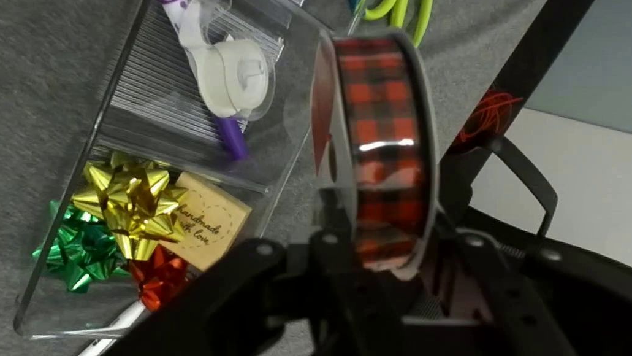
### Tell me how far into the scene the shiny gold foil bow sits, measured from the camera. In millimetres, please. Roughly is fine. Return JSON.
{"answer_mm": 251}

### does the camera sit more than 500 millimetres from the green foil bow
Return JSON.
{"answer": false}

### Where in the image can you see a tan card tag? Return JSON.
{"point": [212, 219]}

